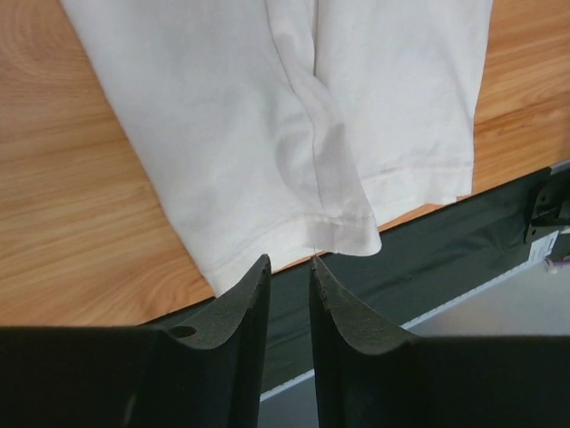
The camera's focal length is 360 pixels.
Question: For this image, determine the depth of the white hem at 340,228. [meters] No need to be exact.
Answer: 0.22

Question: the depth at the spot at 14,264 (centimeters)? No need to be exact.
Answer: 18

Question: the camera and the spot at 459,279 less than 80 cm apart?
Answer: Yes

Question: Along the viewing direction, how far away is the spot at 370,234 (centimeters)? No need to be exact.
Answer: 21

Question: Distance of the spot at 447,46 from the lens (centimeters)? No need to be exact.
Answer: 22

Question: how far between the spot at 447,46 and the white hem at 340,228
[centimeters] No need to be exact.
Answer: 14

